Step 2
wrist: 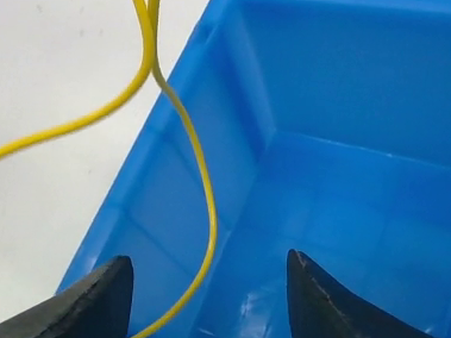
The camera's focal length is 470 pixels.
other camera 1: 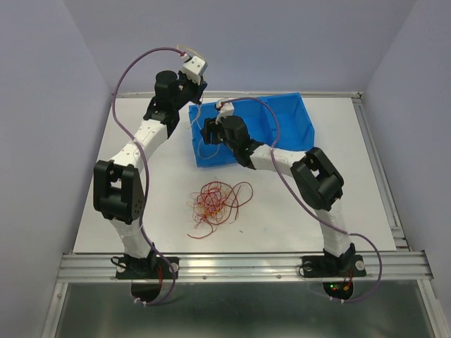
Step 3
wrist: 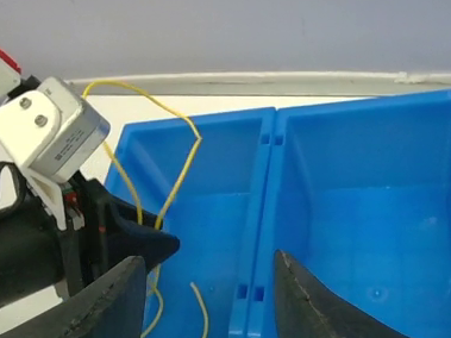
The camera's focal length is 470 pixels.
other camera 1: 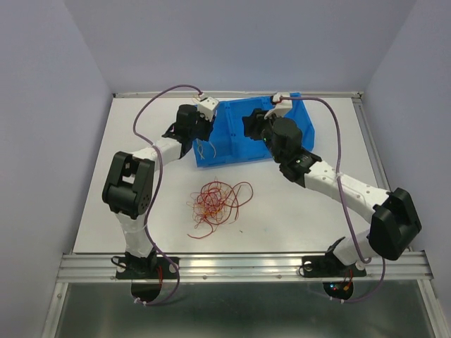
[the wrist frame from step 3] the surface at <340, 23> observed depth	53.1 centimetres
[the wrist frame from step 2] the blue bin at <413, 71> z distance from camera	21.6 centimetres
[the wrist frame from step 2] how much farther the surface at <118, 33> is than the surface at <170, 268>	16.8 centimetres
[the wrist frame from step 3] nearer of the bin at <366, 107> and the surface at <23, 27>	the bin at <366, 107>
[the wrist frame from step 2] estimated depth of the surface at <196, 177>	22.9 centimetres
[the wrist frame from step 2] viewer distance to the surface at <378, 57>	21.8 centimetres
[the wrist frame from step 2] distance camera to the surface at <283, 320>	24.7 centimetres
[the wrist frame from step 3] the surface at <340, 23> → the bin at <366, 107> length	18.6 centimetres
